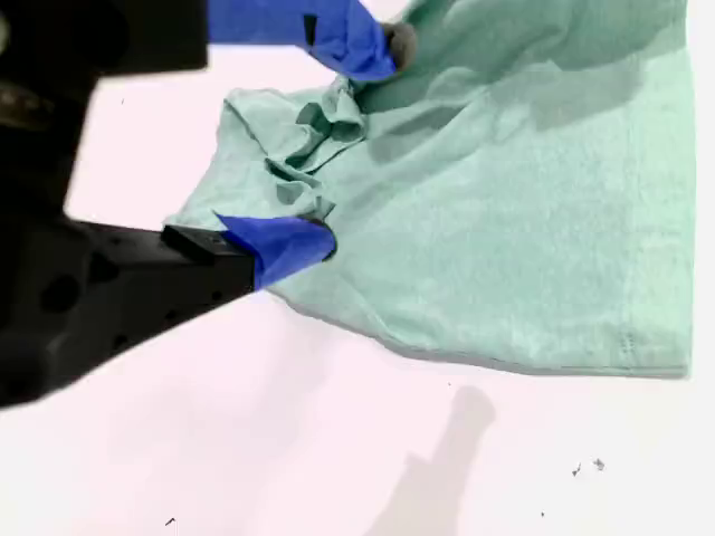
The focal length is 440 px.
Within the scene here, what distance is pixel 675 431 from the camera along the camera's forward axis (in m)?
0.118

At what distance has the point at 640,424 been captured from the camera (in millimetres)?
122

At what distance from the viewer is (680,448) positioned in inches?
4.56

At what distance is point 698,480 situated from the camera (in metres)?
0.111
